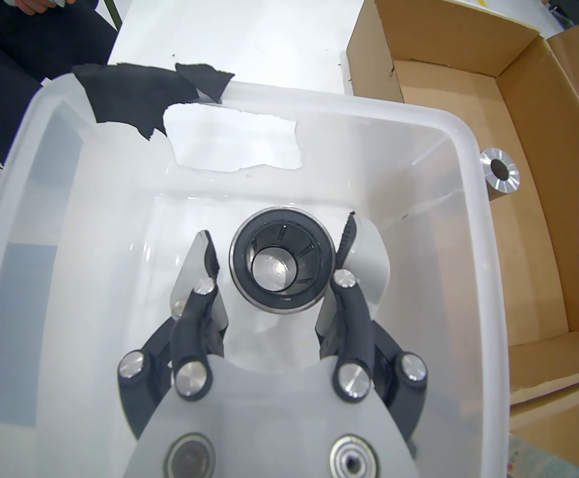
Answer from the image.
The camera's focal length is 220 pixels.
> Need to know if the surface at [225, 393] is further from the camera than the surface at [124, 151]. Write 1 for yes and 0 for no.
0
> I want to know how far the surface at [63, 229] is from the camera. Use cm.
Somewhere near 10.1 centimetres.
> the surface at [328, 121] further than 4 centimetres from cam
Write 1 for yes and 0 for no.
1
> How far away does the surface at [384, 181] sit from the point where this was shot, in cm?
It's roughly 14.2 centimetres from the lens.
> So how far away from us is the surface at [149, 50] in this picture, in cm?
Maybe 21.5 centimetres.
